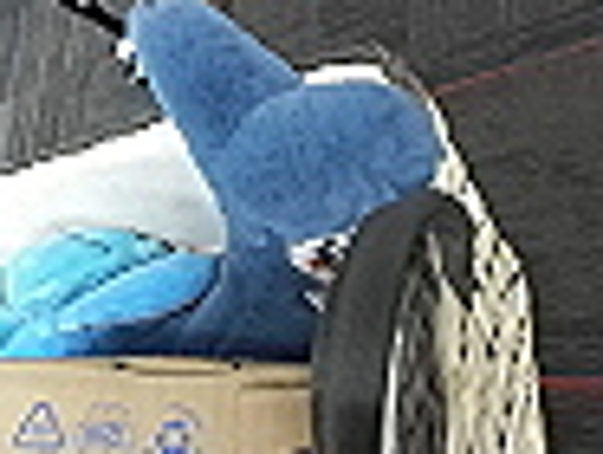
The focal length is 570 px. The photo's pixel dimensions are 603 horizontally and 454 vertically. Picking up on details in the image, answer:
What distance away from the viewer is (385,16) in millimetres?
752

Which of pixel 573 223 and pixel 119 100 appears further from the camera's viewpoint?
pixel 119 100

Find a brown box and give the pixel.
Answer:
(100, 424)

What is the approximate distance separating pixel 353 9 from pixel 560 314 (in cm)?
47.4

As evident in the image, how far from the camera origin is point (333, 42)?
0.791 m

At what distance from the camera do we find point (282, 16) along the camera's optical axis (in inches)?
33.84

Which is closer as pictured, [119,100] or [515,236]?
[515,236]

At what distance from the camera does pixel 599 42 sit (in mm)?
598

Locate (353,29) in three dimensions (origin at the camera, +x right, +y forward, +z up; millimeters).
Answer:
(69, 777, 271)

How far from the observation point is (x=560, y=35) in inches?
24.42

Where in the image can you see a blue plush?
[275, 158]

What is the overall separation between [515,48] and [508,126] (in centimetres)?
9.1

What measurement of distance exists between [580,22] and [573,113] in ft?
0.330

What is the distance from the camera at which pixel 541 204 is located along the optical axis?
590mm

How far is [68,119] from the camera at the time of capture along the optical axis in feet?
3.718

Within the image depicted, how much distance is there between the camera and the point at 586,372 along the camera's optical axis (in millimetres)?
535

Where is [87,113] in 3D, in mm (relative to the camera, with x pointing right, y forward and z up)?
(-435, 1102, 231)

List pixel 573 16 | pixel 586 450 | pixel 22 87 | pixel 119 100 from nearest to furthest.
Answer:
1. pixel 586 450
2. pixel 573 16
3. pixel 119 100
4. pixel 22 87

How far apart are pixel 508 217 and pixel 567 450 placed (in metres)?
0.220
